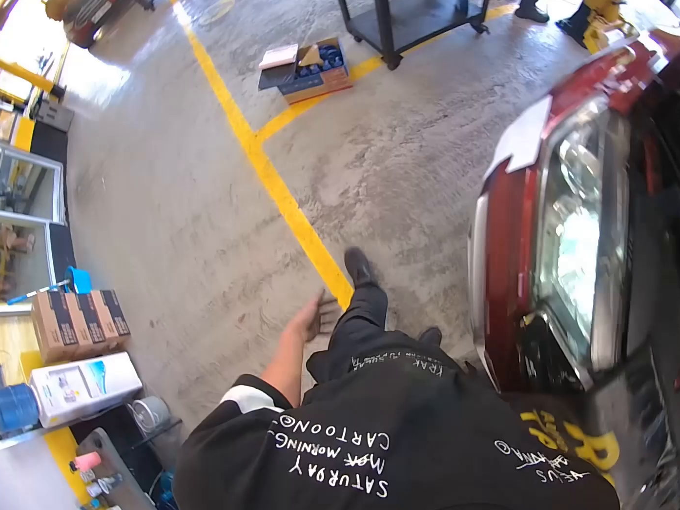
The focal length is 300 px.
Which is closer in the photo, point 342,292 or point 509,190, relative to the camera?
point 509,190

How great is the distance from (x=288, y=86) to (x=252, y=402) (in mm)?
1594

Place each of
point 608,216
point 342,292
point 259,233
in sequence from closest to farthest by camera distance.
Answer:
point 608,216, point 342,292, point 259,233

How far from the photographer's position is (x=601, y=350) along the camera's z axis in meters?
0.315

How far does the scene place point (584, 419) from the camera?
329 millimetres

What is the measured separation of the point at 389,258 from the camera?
1471 mm

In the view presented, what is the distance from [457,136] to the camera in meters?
1.452

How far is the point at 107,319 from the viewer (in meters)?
1.745

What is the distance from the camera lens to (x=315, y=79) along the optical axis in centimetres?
147.0

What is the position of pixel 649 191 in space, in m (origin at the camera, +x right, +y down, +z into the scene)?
(0.504, -0.118, 0.285)

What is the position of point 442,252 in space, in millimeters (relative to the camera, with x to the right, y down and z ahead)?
(505, -15, 1425)

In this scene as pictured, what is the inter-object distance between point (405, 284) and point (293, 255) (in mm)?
608

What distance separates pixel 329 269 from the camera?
4.922 feet

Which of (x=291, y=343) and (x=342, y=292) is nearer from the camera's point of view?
(x=291, y=343)

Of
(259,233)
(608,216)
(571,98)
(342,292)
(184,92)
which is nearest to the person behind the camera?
(608,216)

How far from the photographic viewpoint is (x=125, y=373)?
1725mm

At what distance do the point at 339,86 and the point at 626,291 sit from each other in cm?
170.5

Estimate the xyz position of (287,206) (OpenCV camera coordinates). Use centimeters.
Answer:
(-28.8, -26.6, 162.2)

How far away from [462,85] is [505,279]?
1.418m

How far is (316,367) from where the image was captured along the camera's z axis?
60.3 cm

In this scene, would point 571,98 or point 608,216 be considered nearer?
point 608,216

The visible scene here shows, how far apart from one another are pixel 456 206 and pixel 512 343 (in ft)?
3.156

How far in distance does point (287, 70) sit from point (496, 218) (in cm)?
145.1
